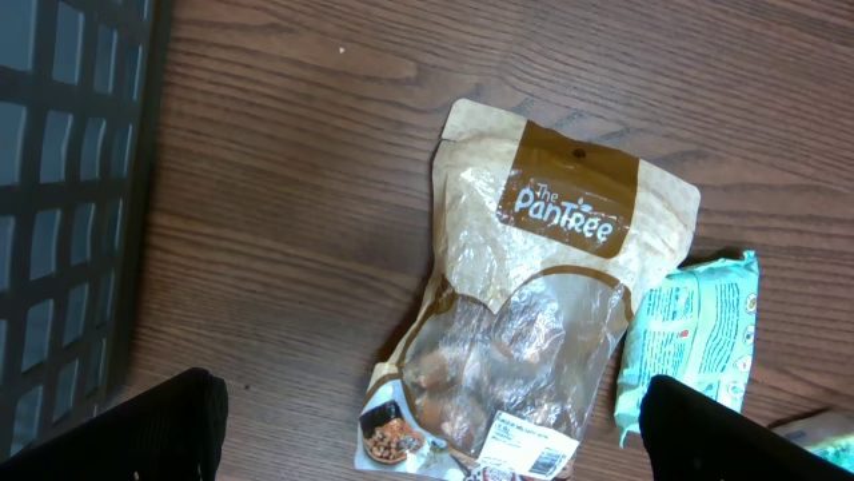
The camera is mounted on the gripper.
Question: Which way, right or left, should you tell someone standing behind the camera and facing the same way to turn so the tan-and-brown snack pouch at (x=565, y=219) is straight ahead?
Answer: Right.

Question: Is the tan-and-brown snack pouch at (x=565, y=219) neither left of the centre nor in the exact middle of the photo?
Answer: Yes.

